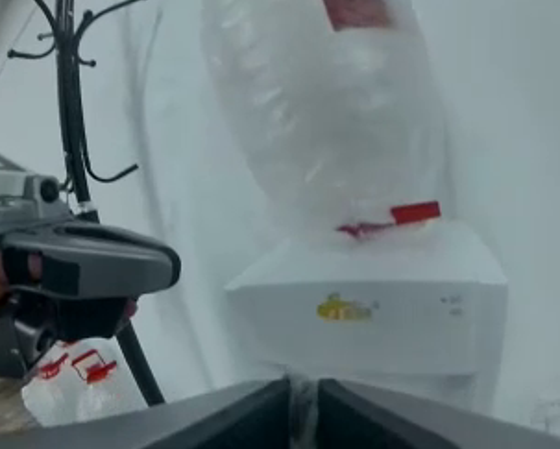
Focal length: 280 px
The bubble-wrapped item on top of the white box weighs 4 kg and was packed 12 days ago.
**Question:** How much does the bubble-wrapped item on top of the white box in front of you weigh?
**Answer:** It weighs 4 kg.

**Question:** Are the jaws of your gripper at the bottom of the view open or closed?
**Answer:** They are closed, or very nearly so.

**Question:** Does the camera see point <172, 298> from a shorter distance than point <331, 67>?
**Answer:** No

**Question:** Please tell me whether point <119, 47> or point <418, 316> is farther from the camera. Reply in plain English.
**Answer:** Point <119, 47> is further away.

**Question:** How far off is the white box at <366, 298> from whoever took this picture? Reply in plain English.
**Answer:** The camera is 9.8 in from the white box at <366, 298>.

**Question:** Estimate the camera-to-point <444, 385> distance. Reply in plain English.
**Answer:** Roughly 9.6 in from the viewpoint.

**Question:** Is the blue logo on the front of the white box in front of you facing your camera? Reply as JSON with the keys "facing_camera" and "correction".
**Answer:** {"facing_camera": true, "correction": "The logo on the white box is mostly yellow, not blue."}

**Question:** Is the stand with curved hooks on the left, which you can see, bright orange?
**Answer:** No, it's black.

